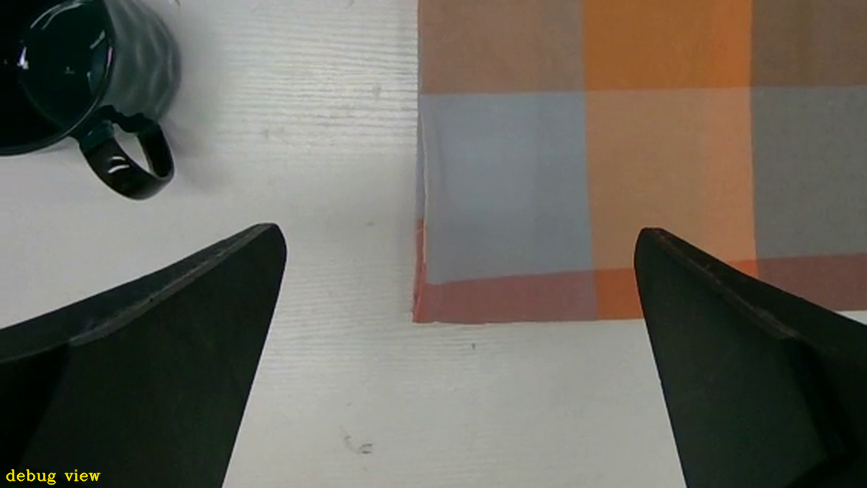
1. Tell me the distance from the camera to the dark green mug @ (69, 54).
30.5cm.
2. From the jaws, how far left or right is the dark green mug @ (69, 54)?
About 21.0cm left, I think.
